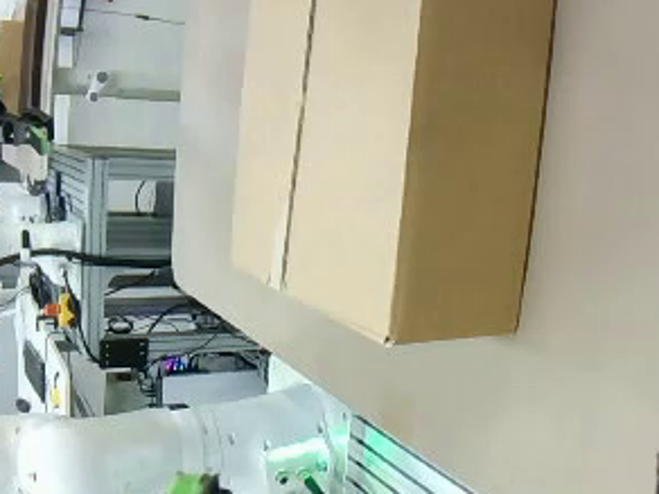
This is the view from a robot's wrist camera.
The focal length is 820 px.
The surface at (x=34, y=98) is further than the box at pixel (x=402, y=75) by how much?
roughly 182.4 centimetres
The surface at (x=190, y=53) is further than the surface at (x=531, y=150) by how much?
roughly 57.8 centimetres
The surface at (x=172, y=380) is further than the surface at (x=563, y=104) by how much?
roughly 217.0 centimetres
The surface at (x=303, y=431) is further than the surface at (x=576, y=161) by how much?
roughly 54.2 centimetres
From the surface at (x=172, y=380), how far is the box at pixel (x=402, y=75)?
roughly 233.0 centimetres
Please compute the straight-line distance between the surface at (x=563, y=104) and the surface at (x=34, y=98).
roughly 209.3 centimetres
